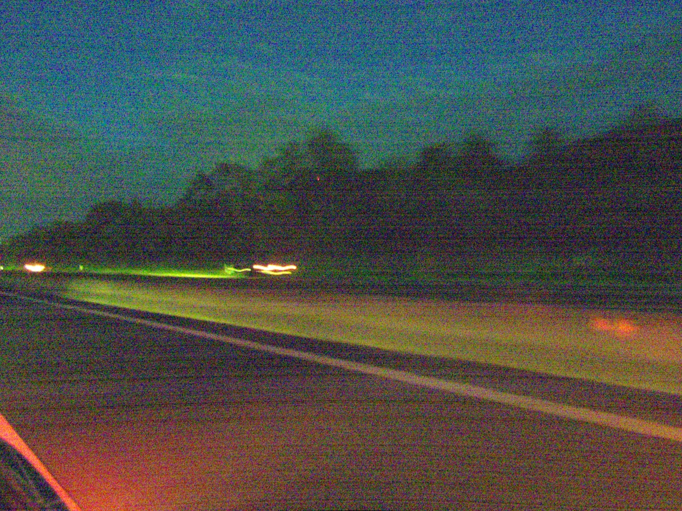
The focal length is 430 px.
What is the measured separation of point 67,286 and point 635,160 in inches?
1392

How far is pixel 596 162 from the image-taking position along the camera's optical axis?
33419 mm

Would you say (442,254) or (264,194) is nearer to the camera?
(442,254)

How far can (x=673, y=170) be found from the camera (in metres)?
29.5

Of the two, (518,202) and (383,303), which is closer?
(383,303)

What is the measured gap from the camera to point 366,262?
38184mm

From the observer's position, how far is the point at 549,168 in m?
36.5

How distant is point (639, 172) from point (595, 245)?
8.10 m

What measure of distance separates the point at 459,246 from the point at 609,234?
392 inches

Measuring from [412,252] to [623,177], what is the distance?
16.9 metres

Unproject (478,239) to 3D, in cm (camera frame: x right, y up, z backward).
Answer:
(987, 111, -3006)

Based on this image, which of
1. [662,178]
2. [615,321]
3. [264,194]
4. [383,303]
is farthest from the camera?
[264,194]

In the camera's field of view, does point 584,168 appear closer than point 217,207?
Yes

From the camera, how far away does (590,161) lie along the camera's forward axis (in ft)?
114

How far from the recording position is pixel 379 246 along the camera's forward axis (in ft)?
123

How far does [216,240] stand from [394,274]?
3009 cm

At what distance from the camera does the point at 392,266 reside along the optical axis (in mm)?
35468

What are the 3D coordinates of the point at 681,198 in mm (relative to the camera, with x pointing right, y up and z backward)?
(18712, 3044, -22627)

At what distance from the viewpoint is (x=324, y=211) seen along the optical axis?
1734 inches

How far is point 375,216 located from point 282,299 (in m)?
36.7

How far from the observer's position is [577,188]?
1297 inches

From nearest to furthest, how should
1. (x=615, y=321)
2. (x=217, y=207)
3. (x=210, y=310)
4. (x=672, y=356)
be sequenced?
(x=672, y=356) → (x=615, y=321) → (x=210, y=310) → (x=217, y=207)

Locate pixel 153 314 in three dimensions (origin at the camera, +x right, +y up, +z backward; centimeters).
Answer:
(-558, -172, -1290)
